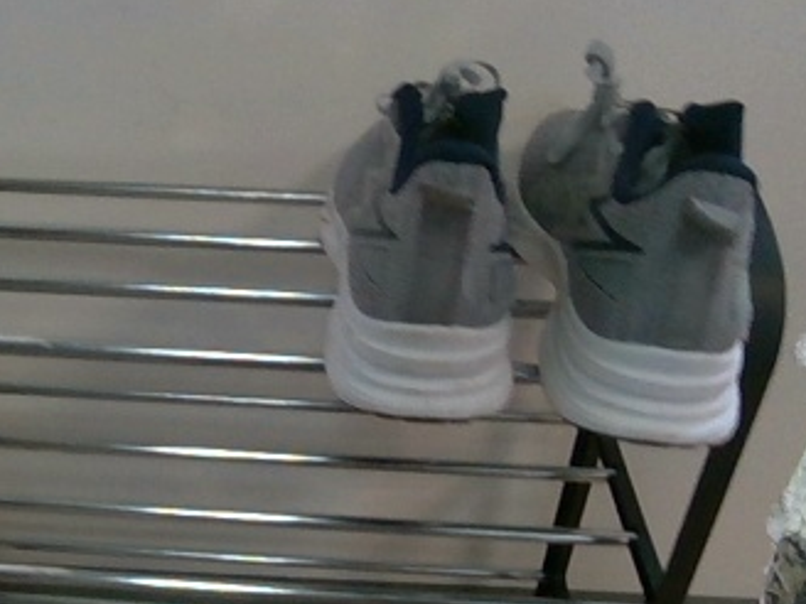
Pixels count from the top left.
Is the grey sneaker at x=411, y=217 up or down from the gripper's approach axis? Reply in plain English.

You'd move down.

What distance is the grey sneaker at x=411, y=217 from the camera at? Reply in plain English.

37 centimeters from the camera.

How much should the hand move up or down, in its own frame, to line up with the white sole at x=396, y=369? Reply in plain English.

Go 13 centimeters down.

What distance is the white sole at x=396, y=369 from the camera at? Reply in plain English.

38 centimeters from the camera.

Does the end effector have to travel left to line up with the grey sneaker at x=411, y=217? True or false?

False

